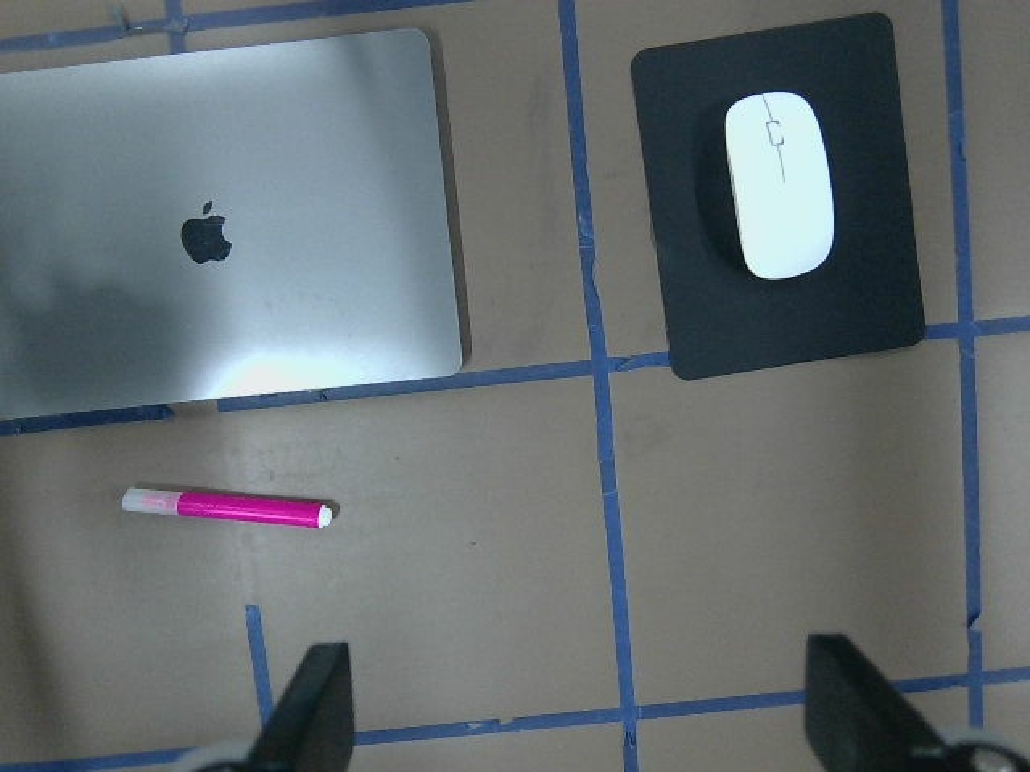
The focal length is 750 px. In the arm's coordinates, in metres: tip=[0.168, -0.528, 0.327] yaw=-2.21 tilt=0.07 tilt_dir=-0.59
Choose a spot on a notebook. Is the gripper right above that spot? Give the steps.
Notebook: at (243, 322)
Going straight down, the gripper lands at: (540, 453)
Offset right in the picture ≈ -0.186 m
Offset up in the picture ≈ 0.090 m
Picture right, in the arm's axes = (cos(yaw), sin(yaw)) = (cos(-2.21), sin(-2.21)) = (-0.597, -0.803)
Picture up, in the arm's axes = (-sin(yaw), cos(yaw)) = (0.803, -0.597)
Move = offset right × picture right + offset up × picture up = -0.186 × (-0.597, -0.803) + 0.090 × (0.803, -0.597) = (0.183, 0.096) m
Target = tip + move = (0.168, -0.528) + (0.183, 0.096) = (0.351, -0.432) m
Length of the move = √(0.183² + 0.096²) = 0.207 m
Lined up (within 0.02 m)? 0.207 ≥ 0.02, so no
